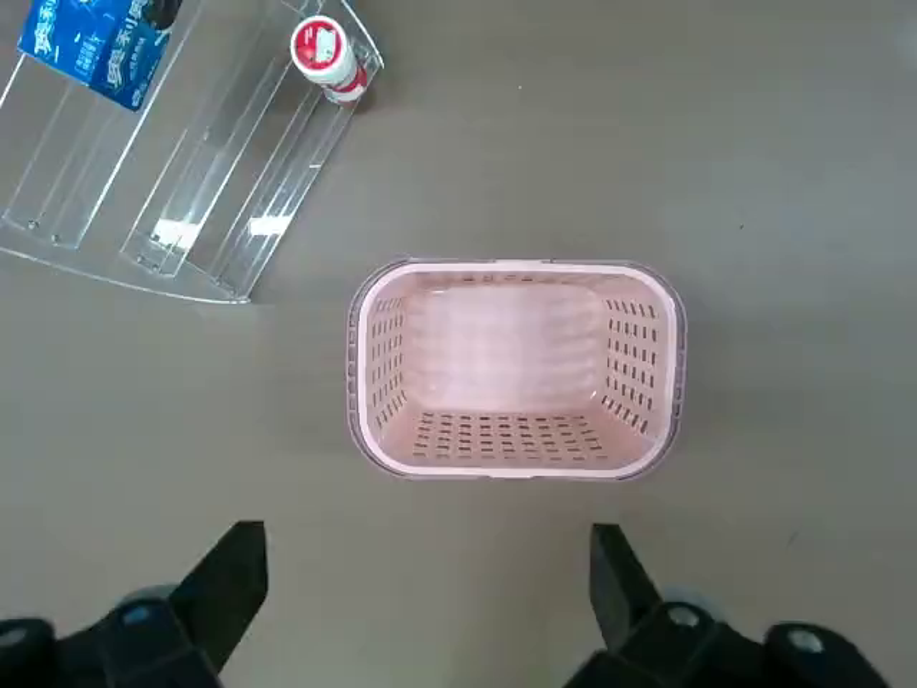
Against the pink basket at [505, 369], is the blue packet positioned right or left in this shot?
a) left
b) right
a) left

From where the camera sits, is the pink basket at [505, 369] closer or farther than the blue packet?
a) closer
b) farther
b) farther

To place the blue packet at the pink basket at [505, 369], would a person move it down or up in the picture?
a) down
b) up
a) down

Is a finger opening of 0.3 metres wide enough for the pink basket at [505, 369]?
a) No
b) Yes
b) Yes

